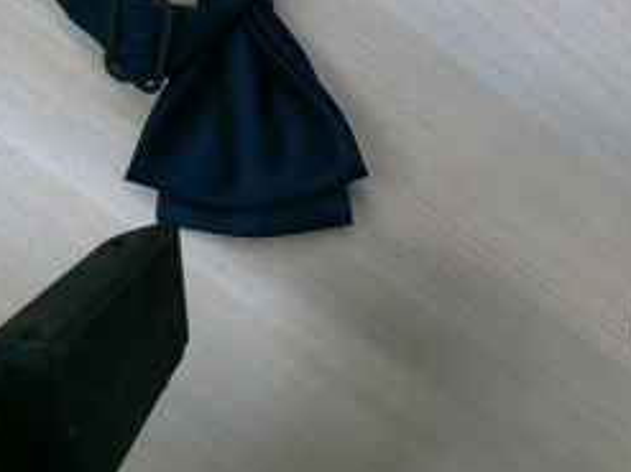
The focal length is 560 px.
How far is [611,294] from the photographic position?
0.469 feet

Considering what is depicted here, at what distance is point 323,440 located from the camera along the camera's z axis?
0.153 metres

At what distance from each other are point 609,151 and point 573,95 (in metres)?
0.018

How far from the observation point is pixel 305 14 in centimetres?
13.9

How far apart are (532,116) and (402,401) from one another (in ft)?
0.274

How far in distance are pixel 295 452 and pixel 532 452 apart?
0.065 meters

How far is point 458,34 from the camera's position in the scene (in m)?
0.138

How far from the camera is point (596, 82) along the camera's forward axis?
137 mm

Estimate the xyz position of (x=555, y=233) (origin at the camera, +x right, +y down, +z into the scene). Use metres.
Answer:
(0.064, -0.001, 0.142)

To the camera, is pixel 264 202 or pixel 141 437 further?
pixel 141 437

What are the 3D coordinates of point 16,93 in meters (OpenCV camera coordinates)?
(-0.076, -0.037, 0.147)

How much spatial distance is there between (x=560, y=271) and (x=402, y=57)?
0.070 metres

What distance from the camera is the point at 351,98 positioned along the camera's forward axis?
0.464 feet

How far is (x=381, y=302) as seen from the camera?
14.7 centimetres

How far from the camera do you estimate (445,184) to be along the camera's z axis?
5.61 inches
